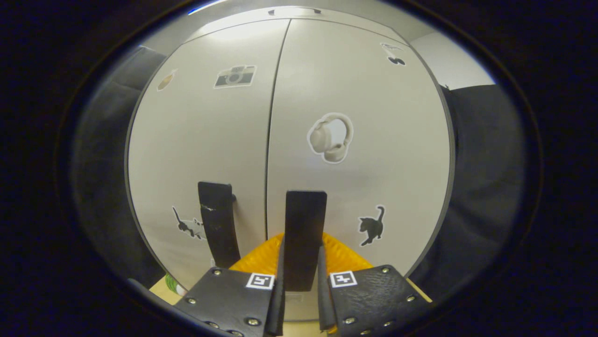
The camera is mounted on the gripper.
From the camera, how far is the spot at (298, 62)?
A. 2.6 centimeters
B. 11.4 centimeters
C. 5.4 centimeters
B. 11.4 centimeters
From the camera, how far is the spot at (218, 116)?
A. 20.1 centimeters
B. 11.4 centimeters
B. 11.4 centimeters
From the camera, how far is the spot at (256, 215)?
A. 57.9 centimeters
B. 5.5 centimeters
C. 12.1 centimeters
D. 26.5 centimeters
C. 12.1 centimeters
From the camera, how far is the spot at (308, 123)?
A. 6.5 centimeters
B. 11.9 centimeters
B. 11.9 centimeters
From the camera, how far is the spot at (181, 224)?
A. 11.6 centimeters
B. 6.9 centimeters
A. 11.6 centimeters
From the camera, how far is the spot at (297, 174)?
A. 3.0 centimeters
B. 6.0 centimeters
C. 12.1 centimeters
C. 12.1 centimeters
